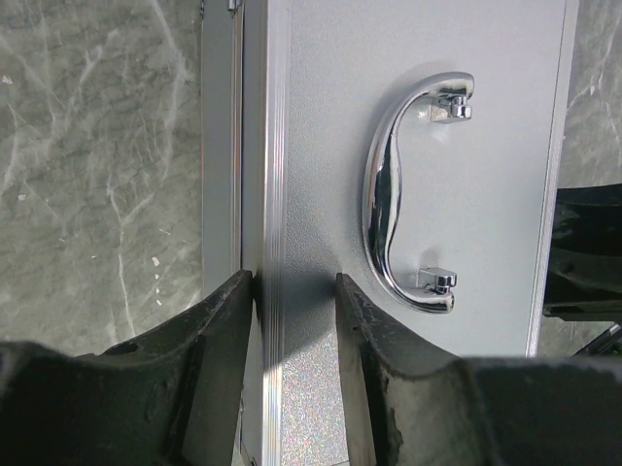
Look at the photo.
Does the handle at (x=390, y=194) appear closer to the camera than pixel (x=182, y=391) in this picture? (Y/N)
N.
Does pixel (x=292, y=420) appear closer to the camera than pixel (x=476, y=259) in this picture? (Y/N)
Y.
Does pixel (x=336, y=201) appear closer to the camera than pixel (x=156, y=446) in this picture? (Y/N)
N.
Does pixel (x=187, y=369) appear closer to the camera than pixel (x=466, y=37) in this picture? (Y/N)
Y.
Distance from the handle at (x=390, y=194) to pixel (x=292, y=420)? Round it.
4 inches.
